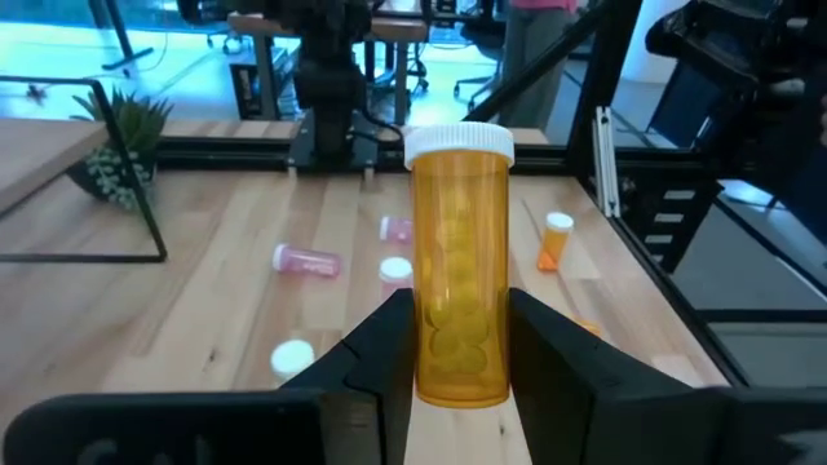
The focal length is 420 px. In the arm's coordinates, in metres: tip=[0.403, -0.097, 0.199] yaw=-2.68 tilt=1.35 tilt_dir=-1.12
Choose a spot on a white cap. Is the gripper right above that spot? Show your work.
White cap: at (467, 136)
Where the gripper would land: (456, 309)
Error right in the image ≈ -0.003 m
Error up in the image ≈ 0.008 m
Image right, in the arm's axes = (cos(yaw), sin(yaw)) = (cos(-2.68), sin(-2.68)) = (-0.895, -0.445)
Image up, in the arm's axes = (-sin(yaw), cos(yaw)) = (0.445, -0.895)
Move = error right × image right + error up × image up = -0.003 × (-0.895, -0.445) + 0.008 × (0.445, -0.895) = (0.006, -0.006) m
New position = tip + move = (0.403, -0.097) + (0.006, -0.006) = (0.409, -0.103) m
Length of the move = √(0.006² + (-0.006)²) = 0.008 m
Lined up (within 0.02 m)? 0.008 < 0.02, so yes
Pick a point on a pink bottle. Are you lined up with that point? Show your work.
Pink bottle: at (293, 260)
Where the gripper would land: (456, 309)
Error right in the image ≈ -0.125 m
Error up in the image ≈ 0.256 m
Image right, in the arm's axes = (cos(yaw), sin(yaw)) = (cos(-2.68), sin(-2.68)) = (-0.895, -0.445)
Image up, in the arm's axes = (-sin(yaw), cos(yaw)) = (0.445, -0.895)
Move = error right × image right + error up × image up = -0.125 × (-0.895, -0.445) + 0.256 × (0.445, -0.895) = (0.226, -0.173) m
New position = tip + move = (0.403, -0.097) + (0.226, -0.173) = (0.629, -0.270) m
Length of the move = √(0.226² + (-0.173)²) = 0.285 m
Lined up (within 0.02 m)? 0.285 ≥ 0.02, so no
